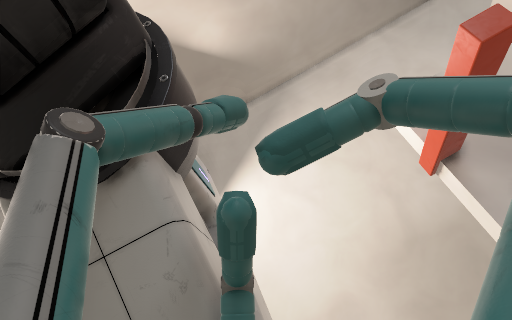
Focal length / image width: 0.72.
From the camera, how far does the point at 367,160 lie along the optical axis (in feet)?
7.96

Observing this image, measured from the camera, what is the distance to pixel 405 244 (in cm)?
213.7

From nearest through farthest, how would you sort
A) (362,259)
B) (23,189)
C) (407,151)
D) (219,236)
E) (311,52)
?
(23,189) < (219,236) < (362,259) < (407,151) < (311,52)

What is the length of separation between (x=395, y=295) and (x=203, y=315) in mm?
2123

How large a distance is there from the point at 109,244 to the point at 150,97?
0.08 metres

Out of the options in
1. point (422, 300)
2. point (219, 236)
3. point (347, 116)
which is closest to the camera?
point (347, 116)

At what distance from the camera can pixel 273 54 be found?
260.8 centimetres

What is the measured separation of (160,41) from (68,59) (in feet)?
0.18

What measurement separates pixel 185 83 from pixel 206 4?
6.683 ft

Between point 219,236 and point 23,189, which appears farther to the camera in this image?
point 219,236

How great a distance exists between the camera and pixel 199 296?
0.589 feet

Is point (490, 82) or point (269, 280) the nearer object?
point (490, 82)

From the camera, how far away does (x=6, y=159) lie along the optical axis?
0.600ft

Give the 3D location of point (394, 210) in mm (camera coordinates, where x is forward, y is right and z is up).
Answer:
(2239, 836, -305)

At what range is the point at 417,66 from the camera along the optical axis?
2.65m

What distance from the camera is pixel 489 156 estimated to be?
1.22 meters

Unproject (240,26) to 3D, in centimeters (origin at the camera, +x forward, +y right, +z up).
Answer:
(230.0, -9.6, 82.8)

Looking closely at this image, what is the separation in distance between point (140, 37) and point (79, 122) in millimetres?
127

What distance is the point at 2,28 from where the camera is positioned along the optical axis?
0.435 feet

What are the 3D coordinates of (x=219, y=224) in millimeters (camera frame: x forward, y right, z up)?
(136, -13, -24)

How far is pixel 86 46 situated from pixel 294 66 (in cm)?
272.0

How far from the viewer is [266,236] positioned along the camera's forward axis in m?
2.36

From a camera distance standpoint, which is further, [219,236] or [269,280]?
[269,280]
